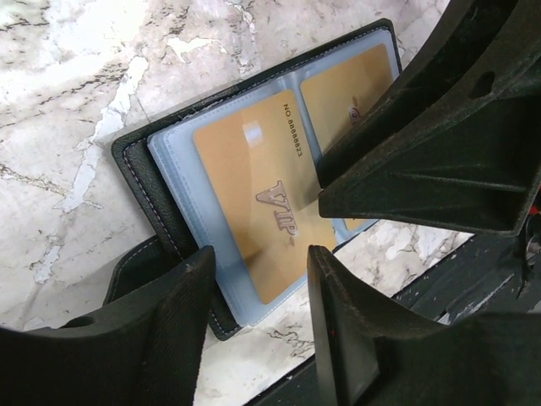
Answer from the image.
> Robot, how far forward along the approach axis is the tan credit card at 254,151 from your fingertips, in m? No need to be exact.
For the fingertips to be even with the tan credit card at 254,151, the arm must advance 0.04m.
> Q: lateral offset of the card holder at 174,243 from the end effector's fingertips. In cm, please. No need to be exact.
The left/right gap between the gripper fingers and the card holder at 174,243 measures 4cm to the left.
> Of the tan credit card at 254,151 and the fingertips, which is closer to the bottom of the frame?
The fingertips are closer to the bottom edge than the tan credit card at 254,151.
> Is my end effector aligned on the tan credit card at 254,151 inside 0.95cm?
No.
